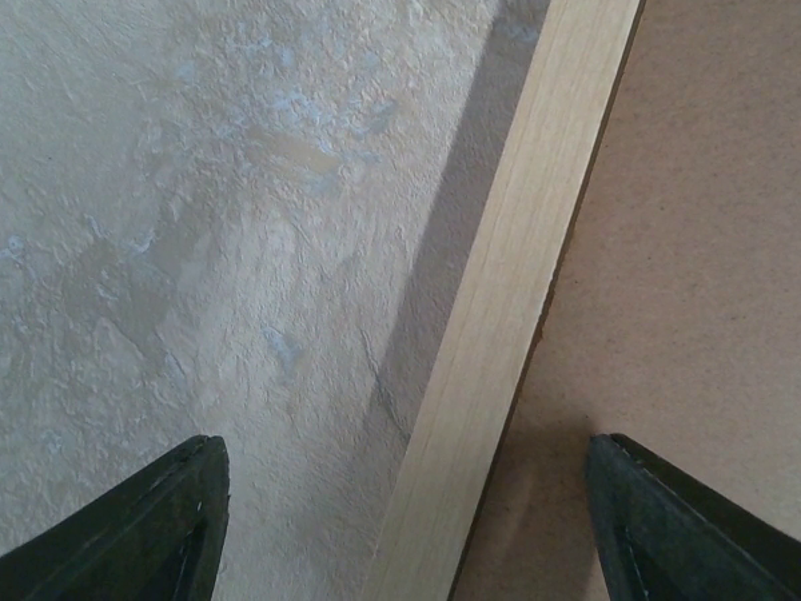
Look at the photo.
Is the wood strip at [594, 6] less than 5 centimetres from where the fingers end?
No
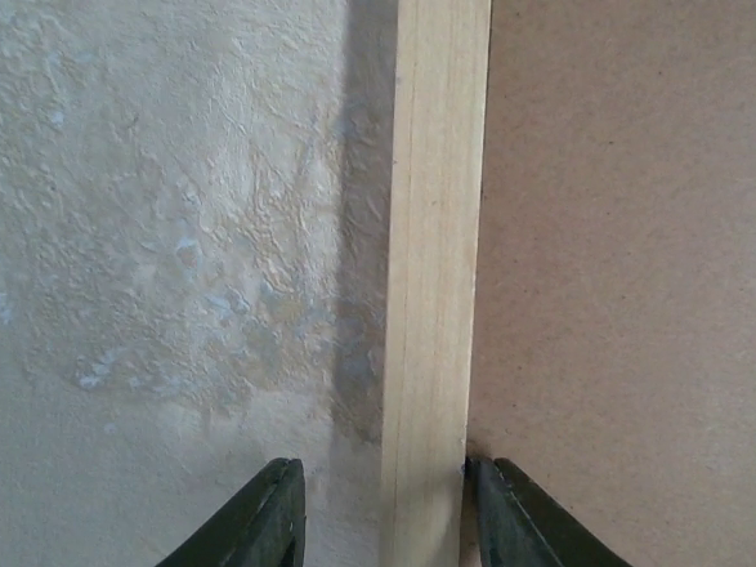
Is the wood strip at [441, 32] less than 4 centimetres from where the fingers end?
No
